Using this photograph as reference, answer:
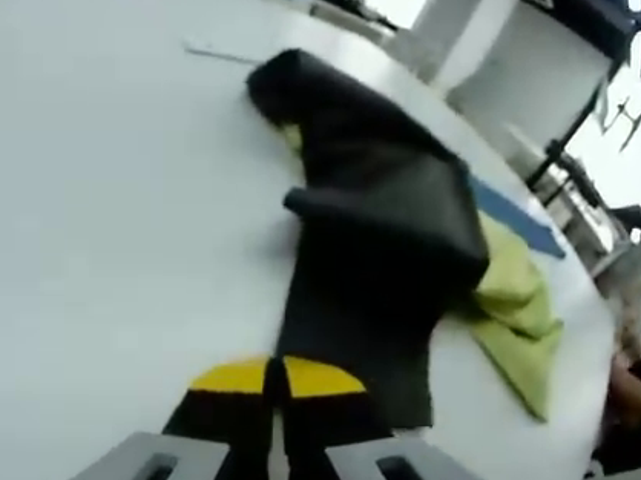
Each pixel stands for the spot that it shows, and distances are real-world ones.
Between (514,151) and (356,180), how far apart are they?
2161 mm

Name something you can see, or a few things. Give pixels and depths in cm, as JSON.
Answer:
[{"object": "white table", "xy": [0, 198], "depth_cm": 10.0}, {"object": "cloth", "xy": [517, 216], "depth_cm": 44.6}]

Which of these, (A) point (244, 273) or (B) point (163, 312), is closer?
(B) point (163, 312)

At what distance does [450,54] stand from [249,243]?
4131mm

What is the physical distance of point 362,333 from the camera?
14.7cm

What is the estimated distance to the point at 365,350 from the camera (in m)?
0.143

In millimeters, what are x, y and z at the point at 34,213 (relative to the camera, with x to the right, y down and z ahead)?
(-132, -10, 108)

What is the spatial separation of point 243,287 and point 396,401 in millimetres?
89

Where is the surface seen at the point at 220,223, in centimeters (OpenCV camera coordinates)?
(-5.2, -0.9, 16.5)

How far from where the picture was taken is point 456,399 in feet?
0.528

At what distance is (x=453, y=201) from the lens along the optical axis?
180 mm

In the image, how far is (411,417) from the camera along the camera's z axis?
5.16 inches

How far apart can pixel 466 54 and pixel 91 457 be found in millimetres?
4471

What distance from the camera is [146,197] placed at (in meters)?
0.151

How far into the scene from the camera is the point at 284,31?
1.815 feet

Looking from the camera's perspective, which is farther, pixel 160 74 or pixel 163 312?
pixel 160 74

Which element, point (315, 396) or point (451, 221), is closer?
point (315, 396)

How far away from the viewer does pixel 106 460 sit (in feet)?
0.151
